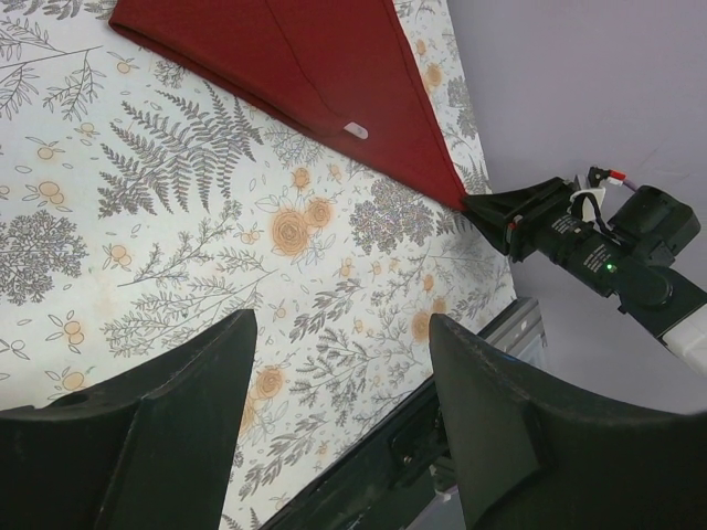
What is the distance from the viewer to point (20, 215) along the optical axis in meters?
0.28

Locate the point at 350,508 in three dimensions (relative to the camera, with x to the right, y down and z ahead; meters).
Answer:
(0.006, 0.252, 0.452)

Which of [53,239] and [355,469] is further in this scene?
[355,469]

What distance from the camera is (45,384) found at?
0.937ft

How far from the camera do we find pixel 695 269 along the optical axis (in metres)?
0.55

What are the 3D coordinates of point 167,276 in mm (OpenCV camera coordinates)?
(-140, 6, 340)

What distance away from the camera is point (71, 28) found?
0.990ft

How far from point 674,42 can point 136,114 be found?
1.887 ft

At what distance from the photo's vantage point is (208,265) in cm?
36.2

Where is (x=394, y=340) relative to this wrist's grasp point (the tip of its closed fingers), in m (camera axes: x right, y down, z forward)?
(0.060, 0.066, 0.358)

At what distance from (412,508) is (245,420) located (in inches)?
10.54

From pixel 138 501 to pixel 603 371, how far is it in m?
0.79

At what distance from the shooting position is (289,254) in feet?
1.36

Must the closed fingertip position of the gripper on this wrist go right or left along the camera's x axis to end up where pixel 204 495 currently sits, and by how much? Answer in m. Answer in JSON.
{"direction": "left", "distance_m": 0.031}

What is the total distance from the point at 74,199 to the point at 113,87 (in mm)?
89

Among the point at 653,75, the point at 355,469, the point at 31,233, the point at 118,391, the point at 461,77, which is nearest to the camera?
the point at 118,391

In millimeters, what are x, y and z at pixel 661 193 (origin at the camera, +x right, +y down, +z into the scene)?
(334, -80, 452)

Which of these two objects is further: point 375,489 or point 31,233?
point 375,489

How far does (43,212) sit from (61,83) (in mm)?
91

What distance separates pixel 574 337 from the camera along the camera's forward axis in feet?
2.32

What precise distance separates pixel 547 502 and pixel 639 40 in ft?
2.05

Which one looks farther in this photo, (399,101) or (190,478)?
(399,101)

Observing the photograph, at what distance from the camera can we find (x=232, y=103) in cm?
38.1

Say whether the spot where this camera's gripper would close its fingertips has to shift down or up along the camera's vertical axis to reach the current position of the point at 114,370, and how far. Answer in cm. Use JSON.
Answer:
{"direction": "down", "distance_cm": 5.6}

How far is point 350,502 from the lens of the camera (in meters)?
0.45

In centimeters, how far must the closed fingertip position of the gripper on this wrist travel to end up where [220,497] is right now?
6.4

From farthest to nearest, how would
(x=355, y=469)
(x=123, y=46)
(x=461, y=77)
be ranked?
(x=461, y=77) > (x=355, y=469) > (x=123, y=46)
